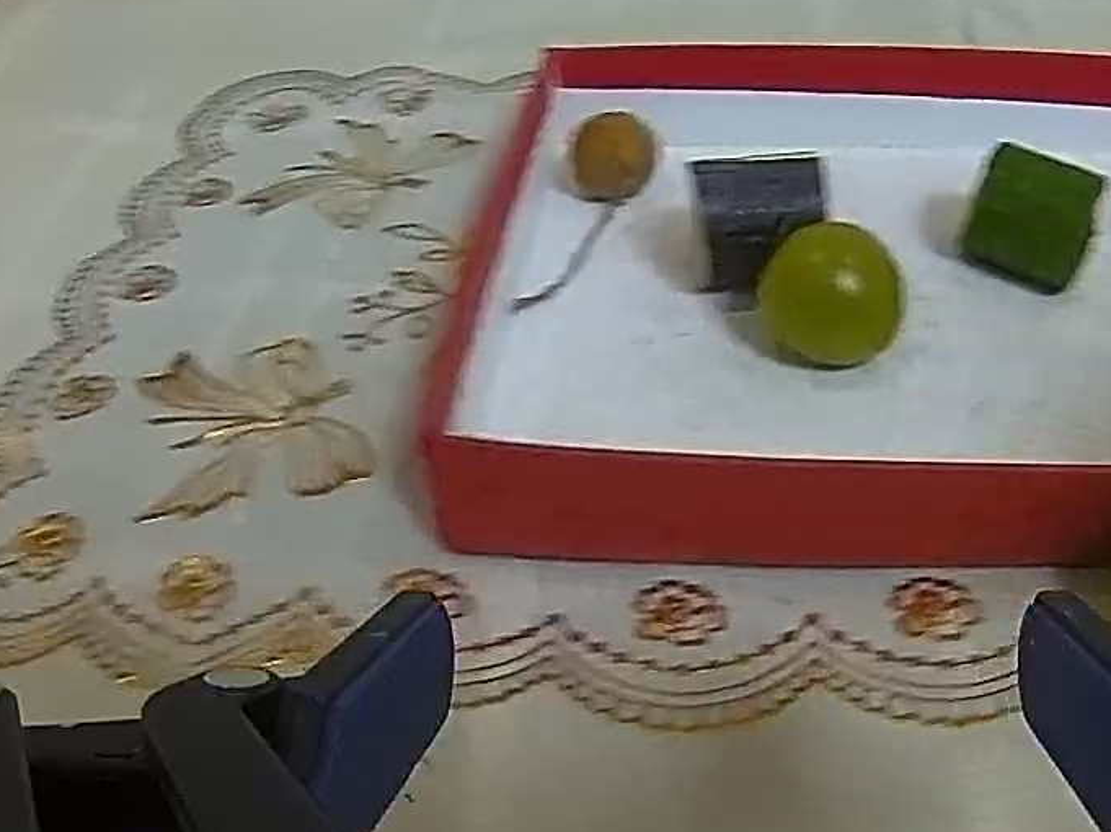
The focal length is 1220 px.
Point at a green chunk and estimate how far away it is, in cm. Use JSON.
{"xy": [1031, 216], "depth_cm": 31.8}
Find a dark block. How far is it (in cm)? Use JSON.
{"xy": [754, 211], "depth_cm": 30.3}
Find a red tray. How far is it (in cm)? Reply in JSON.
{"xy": [751, 509], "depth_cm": 23.8}
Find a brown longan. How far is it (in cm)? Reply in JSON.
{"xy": [615, 154], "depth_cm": 35.4}
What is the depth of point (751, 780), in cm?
21.1
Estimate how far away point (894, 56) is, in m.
0.38
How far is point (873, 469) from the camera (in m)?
0.23
